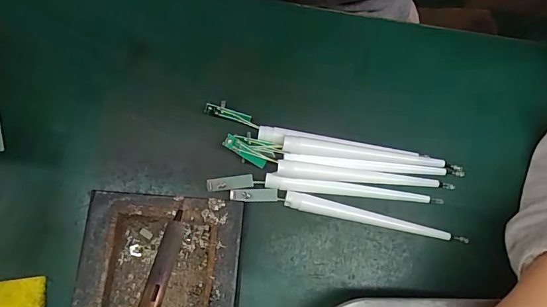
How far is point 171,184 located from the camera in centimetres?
26.8

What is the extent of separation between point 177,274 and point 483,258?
200 mm

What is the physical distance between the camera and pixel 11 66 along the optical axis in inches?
10.98

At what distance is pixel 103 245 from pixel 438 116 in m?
0.26

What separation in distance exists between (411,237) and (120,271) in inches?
7.65

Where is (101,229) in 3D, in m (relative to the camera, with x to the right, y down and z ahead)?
(-0.110, 0.049, 0.247)

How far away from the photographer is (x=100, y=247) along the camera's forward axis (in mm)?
244

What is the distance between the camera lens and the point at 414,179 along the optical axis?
27.1cm

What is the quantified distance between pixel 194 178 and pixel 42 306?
0.403ft

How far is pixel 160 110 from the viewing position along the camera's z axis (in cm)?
27.6

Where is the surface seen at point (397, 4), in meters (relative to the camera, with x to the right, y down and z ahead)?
(0.146, -0.177, 0.456)

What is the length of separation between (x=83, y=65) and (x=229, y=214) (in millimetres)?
158

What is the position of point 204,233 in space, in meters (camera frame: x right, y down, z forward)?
(-0.045, 0.053, 0.254)

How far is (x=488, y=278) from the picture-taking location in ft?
0.80

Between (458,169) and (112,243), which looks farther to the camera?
(458,169)

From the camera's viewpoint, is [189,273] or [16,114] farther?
[16,114]

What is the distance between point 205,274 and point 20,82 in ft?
0.64

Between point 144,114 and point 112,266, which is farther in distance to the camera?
point 144,114

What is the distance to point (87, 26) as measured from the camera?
0.29 metres

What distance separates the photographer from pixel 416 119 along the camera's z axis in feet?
1.05

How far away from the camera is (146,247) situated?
9.94 inches
